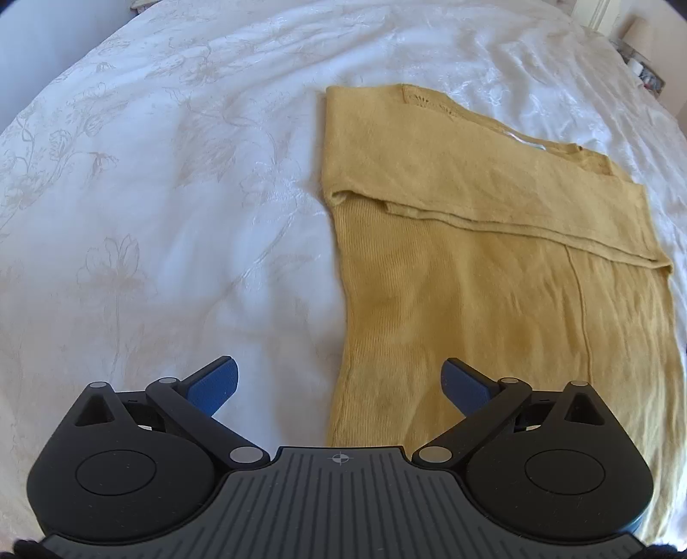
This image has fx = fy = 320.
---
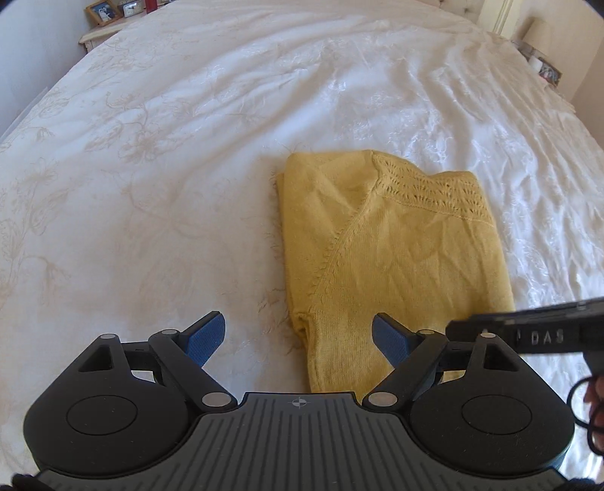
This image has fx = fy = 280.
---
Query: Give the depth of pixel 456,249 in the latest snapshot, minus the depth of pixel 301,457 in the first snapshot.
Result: 6.6in
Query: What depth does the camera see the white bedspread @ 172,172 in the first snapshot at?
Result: approx. 8.7in
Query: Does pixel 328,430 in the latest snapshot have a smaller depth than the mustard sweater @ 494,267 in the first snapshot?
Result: yes
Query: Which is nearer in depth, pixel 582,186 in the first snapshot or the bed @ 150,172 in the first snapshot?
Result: the bed @ 150,172 in the first snapshot
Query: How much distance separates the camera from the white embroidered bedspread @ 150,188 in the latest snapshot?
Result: approx. 9.2in
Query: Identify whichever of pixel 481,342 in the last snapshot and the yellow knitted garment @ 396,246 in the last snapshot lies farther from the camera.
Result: the yellow knitted garment @ 396,246 in the last snapshot
